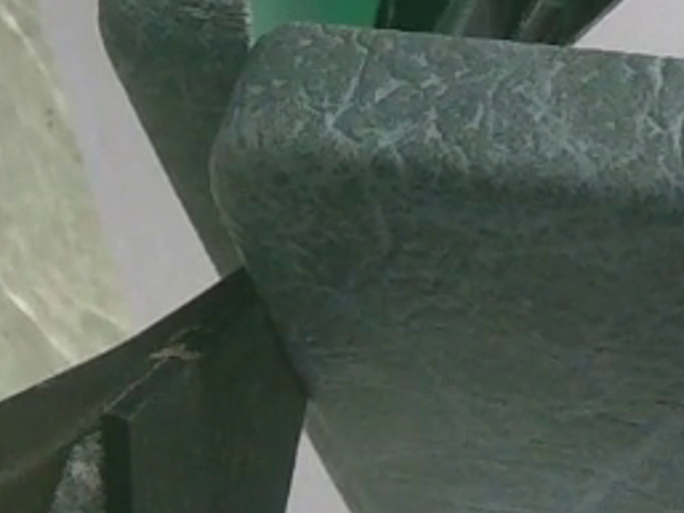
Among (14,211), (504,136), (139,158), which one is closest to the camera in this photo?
(504,136)

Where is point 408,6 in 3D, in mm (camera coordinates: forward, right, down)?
(167, 10, -36)

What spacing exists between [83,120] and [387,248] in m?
0.729

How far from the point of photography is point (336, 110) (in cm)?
10.8

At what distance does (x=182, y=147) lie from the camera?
138 mm

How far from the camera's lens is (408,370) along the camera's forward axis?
13.4 centimetres

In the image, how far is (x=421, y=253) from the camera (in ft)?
0.373

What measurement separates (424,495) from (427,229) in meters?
0.065

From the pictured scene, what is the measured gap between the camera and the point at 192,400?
113 mm

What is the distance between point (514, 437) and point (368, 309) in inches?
1.14

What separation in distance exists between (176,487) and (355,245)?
0.088 feet

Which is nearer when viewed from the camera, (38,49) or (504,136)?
(504,136)

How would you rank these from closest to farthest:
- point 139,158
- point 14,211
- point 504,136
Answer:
point 504,136
point 14,211
point 139,158

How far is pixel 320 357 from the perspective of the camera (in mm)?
137

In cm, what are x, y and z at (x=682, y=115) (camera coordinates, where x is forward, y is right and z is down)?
(9.8, 3.0, -1.2)

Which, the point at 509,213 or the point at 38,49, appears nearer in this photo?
the point at 509,213

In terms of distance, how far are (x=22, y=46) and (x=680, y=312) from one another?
739mm

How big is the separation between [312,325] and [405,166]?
0.032m

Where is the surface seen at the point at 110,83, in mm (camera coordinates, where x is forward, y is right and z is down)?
(819, -150, -117)

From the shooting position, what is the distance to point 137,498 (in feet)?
0.333

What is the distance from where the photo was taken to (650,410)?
0.127m

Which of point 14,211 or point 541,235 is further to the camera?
point 14,211

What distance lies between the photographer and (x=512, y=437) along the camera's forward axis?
0.142m
